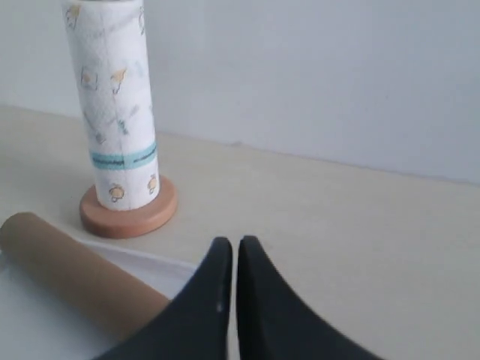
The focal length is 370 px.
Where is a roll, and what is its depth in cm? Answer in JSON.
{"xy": [113, 97], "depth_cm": 40.4}
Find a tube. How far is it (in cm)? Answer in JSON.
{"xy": [75, 273], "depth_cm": 35.9}
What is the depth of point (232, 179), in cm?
58.9
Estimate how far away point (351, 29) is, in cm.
52.4
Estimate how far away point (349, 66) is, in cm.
54.9
